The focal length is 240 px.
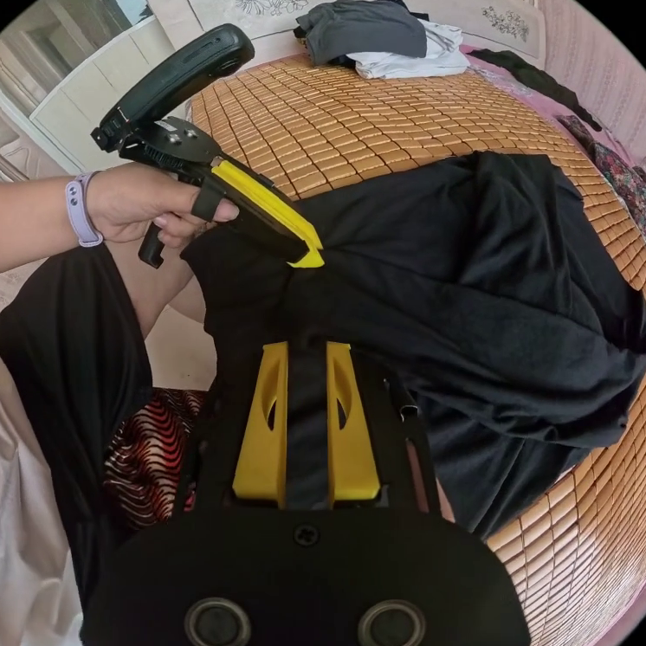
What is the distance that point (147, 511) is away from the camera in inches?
8.80

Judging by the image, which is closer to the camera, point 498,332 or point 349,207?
point 498,332

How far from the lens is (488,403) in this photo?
7.24 inches

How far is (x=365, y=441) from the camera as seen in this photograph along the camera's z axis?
6.9 cm

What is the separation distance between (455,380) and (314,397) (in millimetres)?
125

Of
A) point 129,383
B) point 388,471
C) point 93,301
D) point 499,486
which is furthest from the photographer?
point 129,383

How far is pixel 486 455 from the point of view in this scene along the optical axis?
17.1 cm

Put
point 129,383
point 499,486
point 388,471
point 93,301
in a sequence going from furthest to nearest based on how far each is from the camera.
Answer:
1. point 129,383
2. point 93,301
3. point 499,486
4. point 388,471

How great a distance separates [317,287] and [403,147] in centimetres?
27.5

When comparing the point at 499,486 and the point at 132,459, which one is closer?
the point at 499,486

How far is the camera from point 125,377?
26.0cm

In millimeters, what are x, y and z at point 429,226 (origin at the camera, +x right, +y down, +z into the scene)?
(119, -107, 247)

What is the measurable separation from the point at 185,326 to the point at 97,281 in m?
0.807

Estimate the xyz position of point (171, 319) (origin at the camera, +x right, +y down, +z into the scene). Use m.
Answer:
(-0.686, -0.028, 0.979)

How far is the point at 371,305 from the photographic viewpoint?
0.227 metres

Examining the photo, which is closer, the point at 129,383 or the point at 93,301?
the point at 93,301

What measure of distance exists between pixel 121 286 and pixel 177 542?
0.332m

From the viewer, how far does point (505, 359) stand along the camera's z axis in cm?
19.1

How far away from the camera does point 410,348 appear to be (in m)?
0.213

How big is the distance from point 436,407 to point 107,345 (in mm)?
375

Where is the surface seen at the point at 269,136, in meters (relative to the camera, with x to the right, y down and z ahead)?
(-0.087, -0.336, 0.361)

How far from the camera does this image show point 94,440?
0.198 meters

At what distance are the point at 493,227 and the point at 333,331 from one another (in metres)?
0.205
